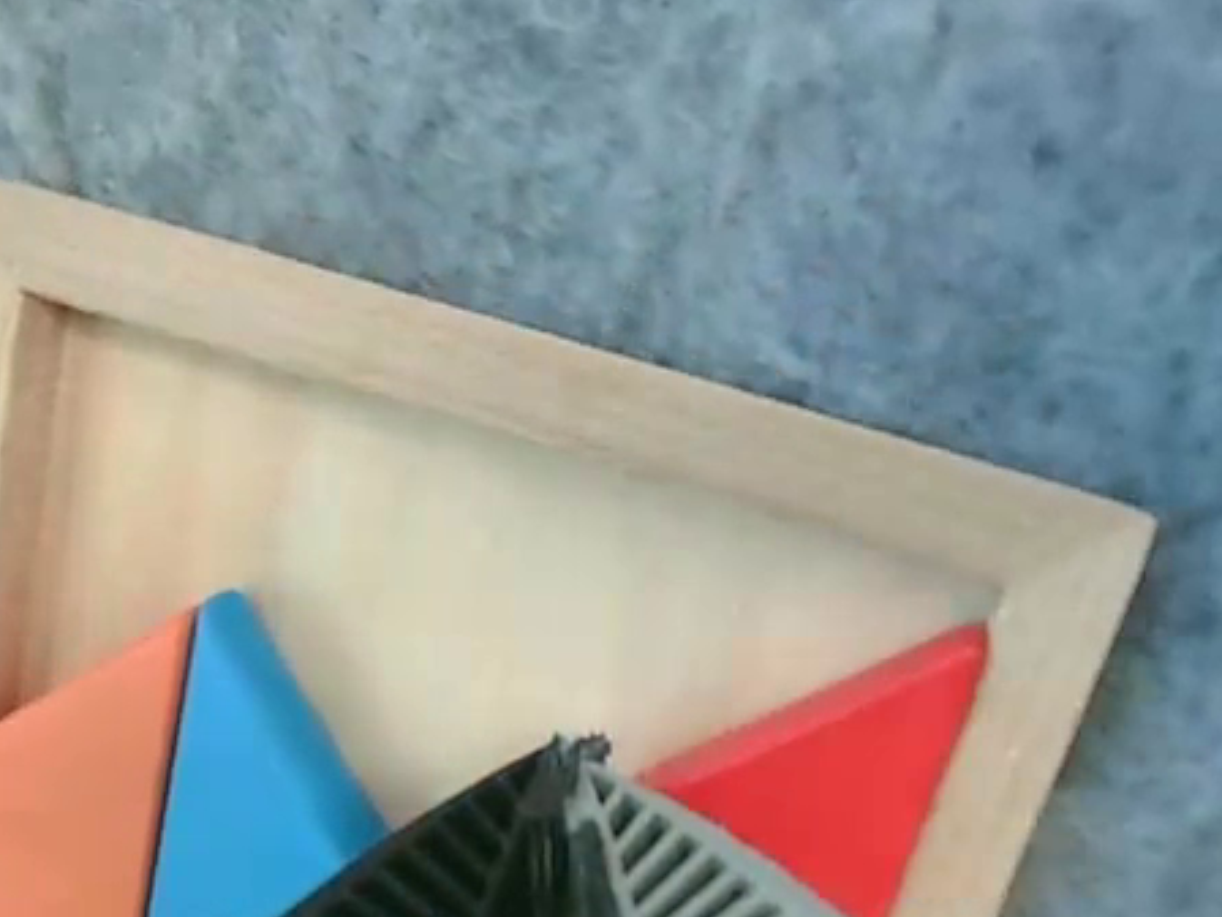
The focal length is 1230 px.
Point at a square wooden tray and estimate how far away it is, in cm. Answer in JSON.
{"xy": [502, 537], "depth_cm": 12.1}
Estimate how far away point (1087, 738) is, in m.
0.115
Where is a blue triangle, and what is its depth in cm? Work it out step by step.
Pixel: (265, 817)
Opposite edges: (171, 784), (380, 820)
Size in the image = sqrt((380 - 171)^2 + (820 - 784)^2) = 212 px
Real size ≈ 2.2 cm
Depth = focal length * real size / size in the image = 1230 * 2.2 / 212 = 12.8 cm
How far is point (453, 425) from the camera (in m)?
0.119
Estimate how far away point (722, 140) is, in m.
0.106
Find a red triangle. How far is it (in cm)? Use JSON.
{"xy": [828, 782], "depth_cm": 11.8}
